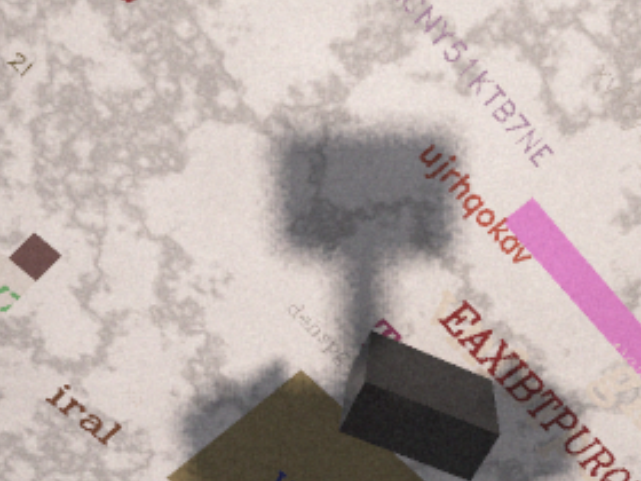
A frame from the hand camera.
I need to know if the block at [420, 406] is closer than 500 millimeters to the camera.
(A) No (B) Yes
B
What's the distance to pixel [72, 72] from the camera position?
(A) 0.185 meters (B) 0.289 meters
B
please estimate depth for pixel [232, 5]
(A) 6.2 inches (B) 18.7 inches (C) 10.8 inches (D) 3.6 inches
C
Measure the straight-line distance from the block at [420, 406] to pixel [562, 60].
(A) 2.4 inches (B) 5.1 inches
B
